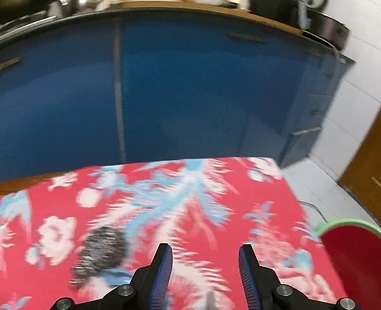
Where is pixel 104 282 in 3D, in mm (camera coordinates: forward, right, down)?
(187, -97, 132)

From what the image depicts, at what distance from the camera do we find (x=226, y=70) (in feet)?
1.944

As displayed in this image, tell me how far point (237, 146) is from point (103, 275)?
2.441 feet

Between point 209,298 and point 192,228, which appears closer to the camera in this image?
point 209,298

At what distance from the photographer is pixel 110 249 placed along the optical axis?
0.612ft

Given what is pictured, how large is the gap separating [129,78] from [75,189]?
0.949ft

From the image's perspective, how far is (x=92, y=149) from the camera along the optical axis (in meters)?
0.513

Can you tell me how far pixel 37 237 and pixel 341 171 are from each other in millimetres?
1548

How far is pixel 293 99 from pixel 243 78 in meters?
0.360

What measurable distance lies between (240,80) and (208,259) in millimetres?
572

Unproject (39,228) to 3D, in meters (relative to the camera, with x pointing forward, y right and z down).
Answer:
(0.228, -0.212, 0.089)

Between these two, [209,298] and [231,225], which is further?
[231,225]

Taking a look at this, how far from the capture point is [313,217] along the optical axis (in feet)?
3.156

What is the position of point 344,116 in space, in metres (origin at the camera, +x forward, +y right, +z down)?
(1.068, 0.944, -0.286)

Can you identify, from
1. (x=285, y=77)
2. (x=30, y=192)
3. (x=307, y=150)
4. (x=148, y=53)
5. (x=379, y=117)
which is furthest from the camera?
(x=307, y=150)

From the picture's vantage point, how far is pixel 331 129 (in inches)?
45.98

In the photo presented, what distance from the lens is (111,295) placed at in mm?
67

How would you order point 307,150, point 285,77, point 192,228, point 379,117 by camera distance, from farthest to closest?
point 307,150, point 379,117, point 285,77, point 192,228

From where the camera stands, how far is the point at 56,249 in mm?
209

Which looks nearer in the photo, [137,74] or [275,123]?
[137,74]

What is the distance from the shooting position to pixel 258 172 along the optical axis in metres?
0.347

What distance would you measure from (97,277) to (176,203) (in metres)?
0.141

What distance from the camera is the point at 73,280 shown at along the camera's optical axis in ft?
0.598
